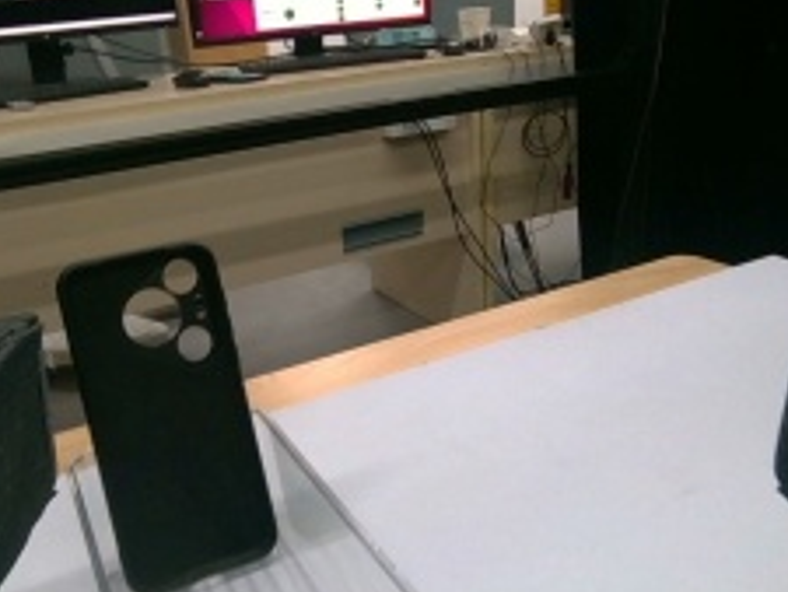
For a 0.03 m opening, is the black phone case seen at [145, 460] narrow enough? no
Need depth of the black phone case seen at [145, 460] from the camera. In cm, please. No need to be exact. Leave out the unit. 37
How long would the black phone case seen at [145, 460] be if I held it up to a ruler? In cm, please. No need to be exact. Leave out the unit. 16
